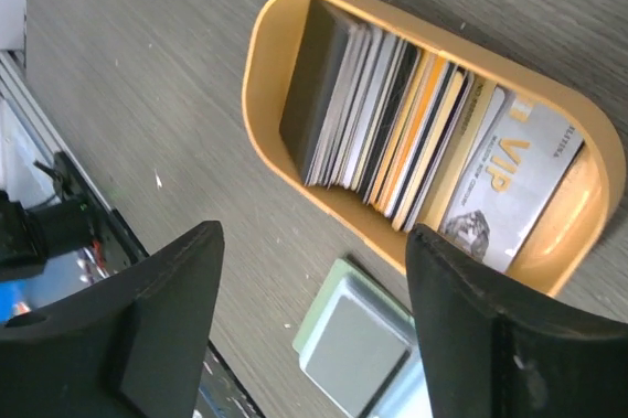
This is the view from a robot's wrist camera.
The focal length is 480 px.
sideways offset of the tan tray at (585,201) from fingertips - right: 11.2cm
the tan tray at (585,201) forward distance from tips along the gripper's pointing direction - 3.5cm
